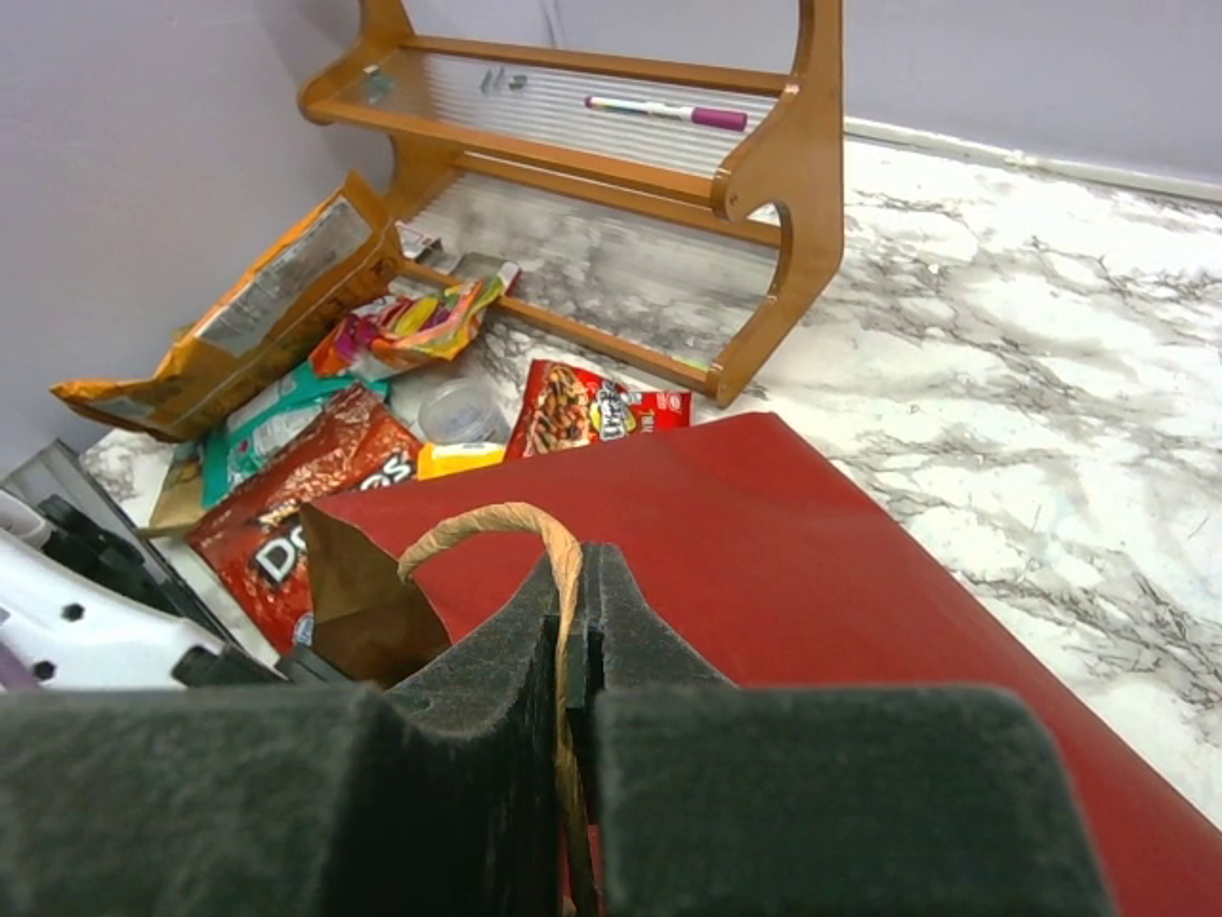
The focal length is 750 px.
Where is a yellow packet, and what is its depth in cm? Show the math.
Location: (337, 258)
Edges: (109, 423), (394, 220)
Span in pixels = √((394 − 109)² + (423 − 220)²) = 350 px
Real span ≈ 27.4 cm
Depth = focal length × real span / span in pixels = 750 × 27.4 / 350 = 58.7 cm
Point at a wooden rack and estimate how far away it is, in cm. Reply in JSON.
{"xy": [680, 172], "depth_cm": 48.5}
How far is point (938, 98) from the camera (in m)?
0.699
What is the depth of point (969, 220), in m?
0.629
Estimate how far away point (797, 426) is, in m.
0.539
